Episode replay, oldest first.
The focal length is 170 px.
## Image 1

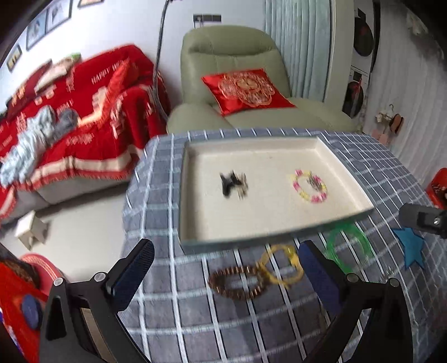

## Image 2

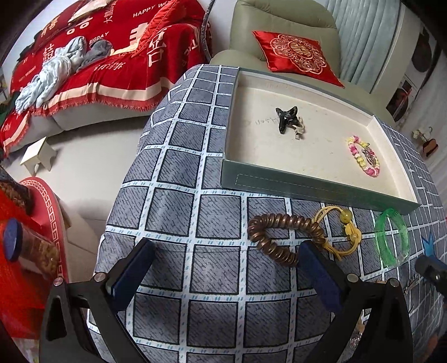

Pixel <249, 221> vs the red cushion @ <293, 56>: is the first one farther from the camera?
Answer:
no
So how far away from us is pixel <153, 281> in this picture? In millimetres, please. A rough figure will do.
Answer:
around 102 millimeters
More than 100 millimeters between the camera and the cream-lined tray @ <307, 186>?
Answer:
yes
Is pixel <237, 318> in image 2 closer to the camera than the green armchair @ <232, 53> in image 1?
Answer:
yes
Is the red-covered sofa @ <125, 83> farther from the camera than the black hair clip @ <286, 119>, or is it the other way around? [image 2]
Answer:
the red-covered sofa
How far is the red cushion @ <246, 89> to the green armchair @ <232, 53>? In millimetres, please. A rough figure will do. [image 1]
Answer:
around 434 millimeters
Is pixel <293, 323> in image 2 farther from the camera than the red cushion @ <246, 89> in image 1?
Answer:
no
